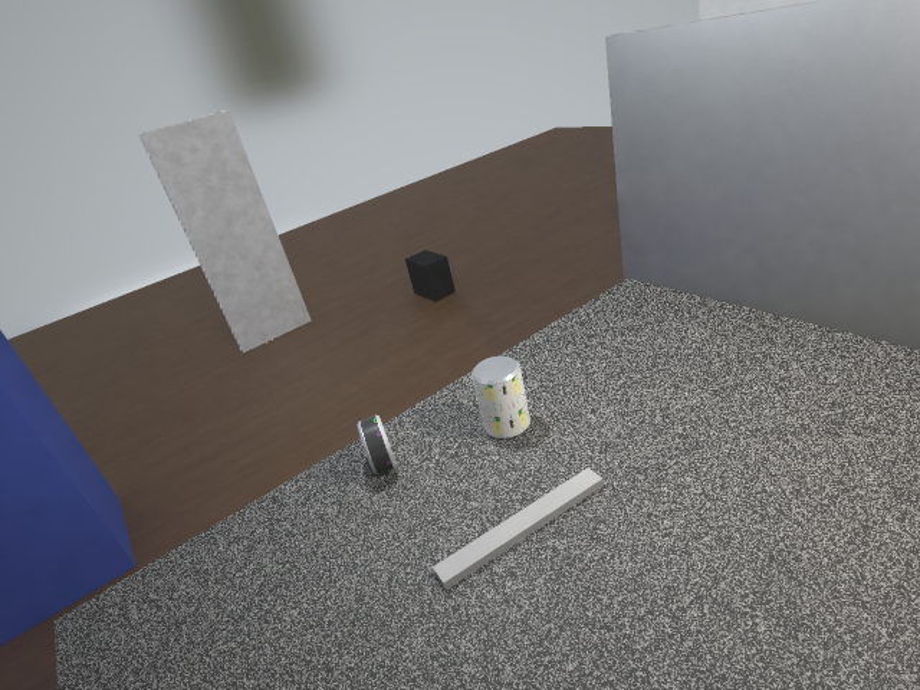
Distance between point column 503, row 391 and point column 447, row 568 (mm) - 262 mm
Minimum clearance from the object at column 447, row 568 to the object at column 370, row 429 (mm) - 188 mm
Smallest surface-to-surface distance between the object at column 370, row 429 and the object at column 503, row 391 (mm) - 149 mm
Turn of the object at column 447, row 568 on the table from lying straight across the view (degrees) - 31 degrees
